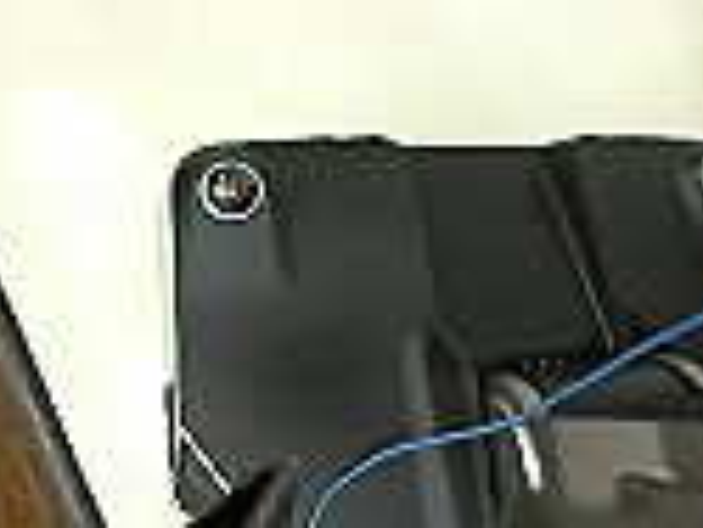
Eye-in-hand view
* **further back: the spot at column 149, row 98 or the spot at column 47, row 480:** the spot at column 149, row 98
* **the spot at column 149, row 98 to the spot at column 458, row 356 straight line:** 583 millimetres
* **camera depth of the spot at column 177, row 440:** 406 millimetres
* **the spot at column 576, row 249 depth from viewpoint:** 550 millimetres
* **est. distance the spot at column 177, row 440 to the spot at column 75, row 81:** 559 millimetres
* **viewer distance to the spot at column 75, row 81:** 718 millimetres
